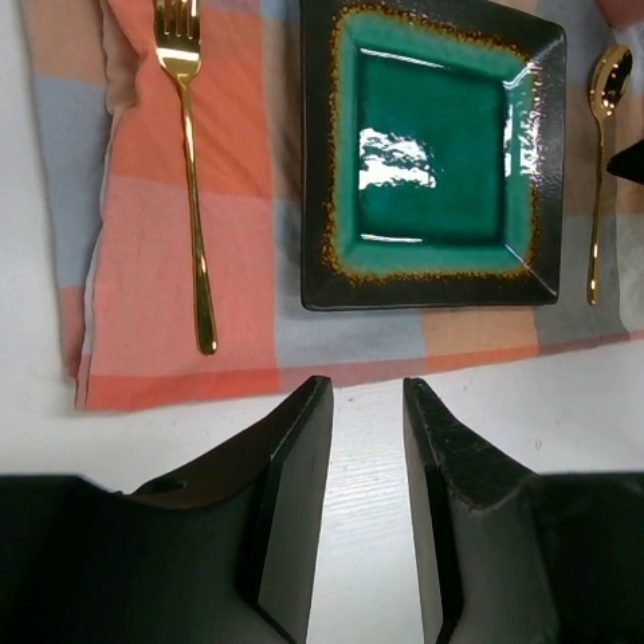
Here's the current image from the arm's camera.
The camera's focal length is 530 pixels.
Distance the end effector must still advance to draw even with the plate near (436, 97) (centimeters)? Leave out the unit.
26.3
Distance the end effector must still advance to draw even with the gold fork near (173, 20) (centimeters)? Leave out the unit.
21.5
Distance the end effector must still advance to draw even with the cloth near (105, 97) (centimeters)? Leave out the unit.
18.2
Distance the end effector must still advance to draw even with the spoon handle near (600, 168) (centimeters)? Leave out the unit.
29.6
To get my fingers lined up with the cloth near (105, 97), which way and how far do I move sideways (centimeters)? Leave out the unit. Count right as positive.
-13.8
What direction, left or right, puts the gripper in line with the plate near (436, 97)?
right
